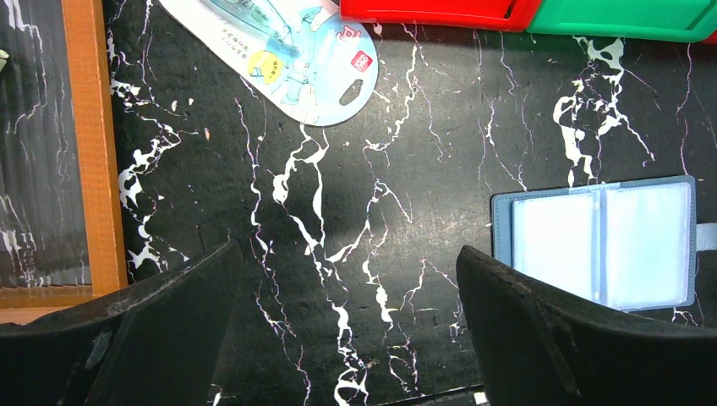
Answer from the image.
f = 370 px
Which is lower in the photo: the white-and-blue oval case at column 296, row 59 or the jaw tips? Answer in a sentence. In the photo, the jaw tips appear lower than the white-and-blue oval case at column 296, row 59.
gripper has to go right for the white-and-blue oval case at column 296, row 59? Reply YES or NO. NO.
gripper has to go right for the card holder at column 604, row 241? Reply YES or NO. YES.
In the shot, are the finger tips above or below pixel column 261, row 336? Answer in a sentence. In the shot, the finger tips are above pixel column 261, row 336.
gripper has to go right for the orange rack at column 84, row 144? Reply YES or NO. NO.
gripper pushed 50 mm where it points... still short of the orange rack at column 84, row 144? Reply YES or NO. YES.
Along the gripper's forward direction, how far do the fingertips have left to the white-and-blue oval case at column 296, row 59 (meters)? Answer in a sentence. The forward offset of the white-and-blue oval case at column 296, row 59 from the gripper's fingertips along the gripper's pointing direction is 0.155 m.
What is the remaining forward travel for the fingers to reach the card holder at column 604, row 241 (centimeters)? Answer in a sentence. Looking down the gripper's axis, the fingertips are behind the card holder at column 604, row 241 by 7.6 cm.
